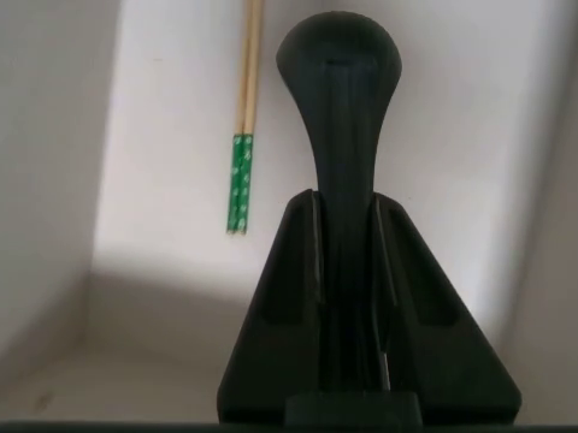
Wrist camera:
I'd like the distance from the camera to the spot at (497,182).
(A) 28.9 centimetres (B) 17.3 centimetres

(A) 28.9 centimetres

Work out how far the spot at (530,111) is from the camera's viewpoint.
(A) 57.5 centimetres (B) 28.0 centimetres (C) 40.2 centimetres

(B) 28.0 centimetres

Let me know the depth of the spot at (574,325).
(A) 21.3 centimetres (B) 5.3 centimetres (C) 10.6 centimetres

(A) 21.3 centimetres

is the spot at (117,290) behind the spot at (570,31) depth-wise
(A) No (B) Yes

(B) Yes

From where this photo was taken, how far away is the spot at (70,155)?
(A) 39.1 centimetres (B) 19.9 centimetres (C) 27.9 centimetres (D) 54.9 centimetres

(C) 27.9 centimetres

